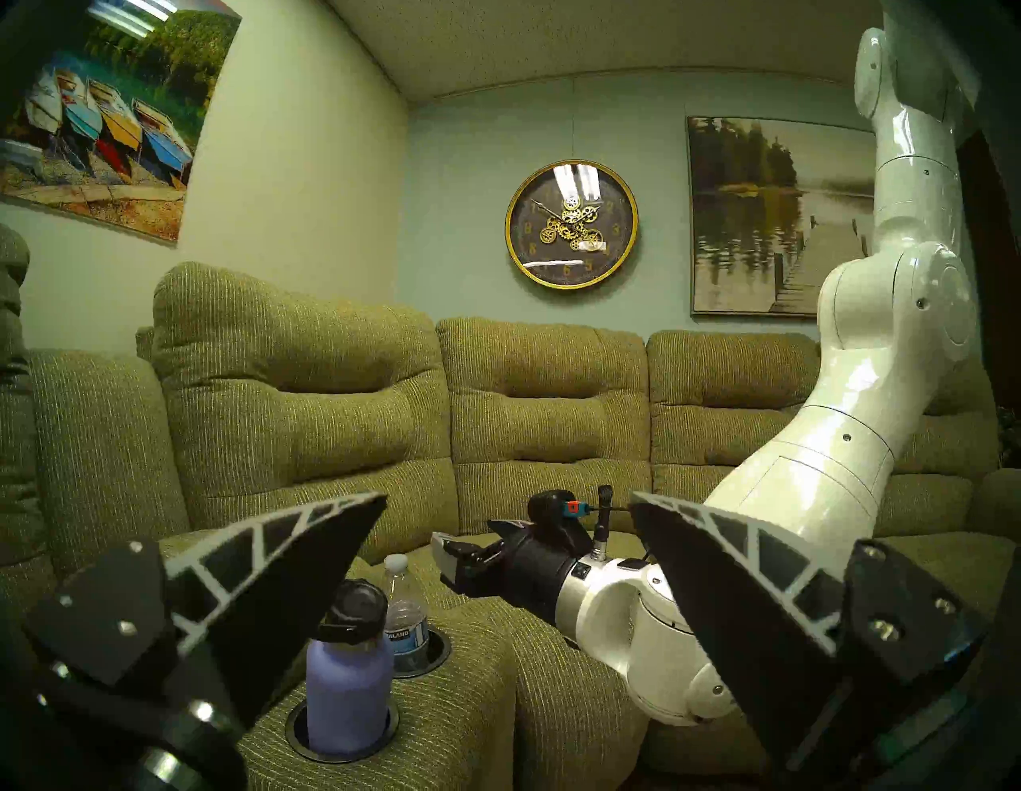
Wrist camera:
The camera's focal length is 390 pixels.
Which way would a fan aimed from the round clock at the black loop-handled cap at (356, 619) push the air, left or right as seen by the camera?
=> left
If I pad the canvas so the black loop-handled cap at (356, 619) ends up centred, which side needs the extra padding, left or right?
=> left
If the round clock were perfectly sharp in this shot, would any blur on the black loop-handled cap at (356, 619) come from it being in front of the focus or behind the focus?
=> in front of the focus
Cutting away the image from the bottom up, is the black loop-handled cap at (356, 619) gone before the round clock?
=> yes
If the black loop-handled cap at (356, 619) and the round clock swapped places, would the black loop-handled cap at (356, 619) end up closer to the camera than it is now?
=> no
